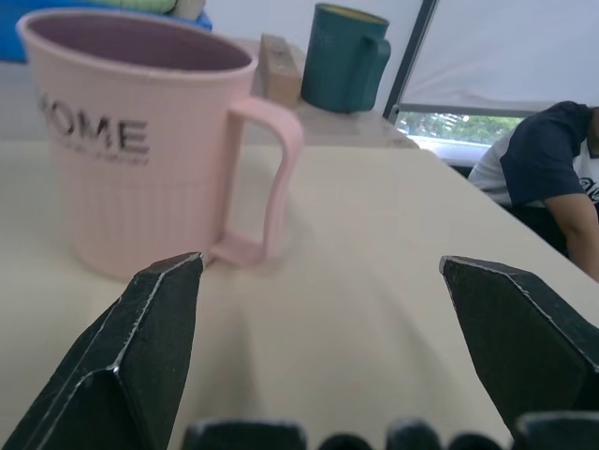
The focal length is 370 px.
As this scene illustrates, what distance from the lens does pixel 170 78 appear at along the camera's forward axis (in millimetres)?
119

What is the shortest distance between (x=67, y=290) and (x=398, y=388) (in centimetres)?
14.3

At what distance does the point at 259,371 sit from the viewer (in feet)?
0.466

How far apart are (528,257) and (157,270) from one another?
0.266 metres

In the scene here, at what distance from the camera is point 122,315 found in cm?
6.5

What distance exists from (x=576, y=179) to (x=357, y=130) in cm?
90.8

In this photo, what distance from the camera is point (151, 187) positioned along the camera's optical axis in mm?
140

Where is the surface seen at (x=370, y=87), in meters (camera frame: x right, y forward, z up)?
(0.082, 0.408, 0.151)

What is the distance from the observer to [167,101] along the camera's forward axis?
12.3 centimetres

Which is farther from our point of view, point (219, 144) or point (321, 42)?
point (321, 42)

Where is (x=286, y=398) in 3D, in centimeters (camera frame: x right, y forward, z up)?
(-0.3, 13.5, -6.4)

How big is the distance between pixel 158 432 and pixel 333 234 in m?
0.171

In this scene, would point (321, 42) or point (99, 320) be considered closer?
point (99, 320)

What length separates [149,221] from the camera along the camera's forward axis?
0.150m

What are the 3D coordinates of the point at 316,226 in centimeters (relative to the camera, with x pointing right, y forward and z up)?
(1.3, 23.1, -0.1)

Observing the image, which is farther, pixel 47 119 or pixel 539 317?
pixel 47 119

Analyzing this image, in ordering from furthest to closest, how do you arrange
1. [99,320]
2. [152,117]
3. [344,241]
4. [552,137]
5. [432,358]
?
[552,137] → [344,241] → [432,358] → [152,117] → [99,320]

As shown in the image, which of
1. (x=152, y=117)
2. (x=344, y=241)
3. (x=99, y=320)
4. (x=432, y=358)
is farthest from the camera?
(x=344, y=241)

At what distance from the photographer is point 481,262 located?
0.298ft

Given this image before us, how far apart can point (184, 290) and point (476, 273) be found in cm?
6.9

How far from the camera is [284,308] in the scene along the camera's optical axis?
171mm

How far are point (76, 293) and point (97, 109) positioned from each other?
79 millimetres

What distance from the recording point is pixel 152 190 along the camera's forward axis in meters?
0.141
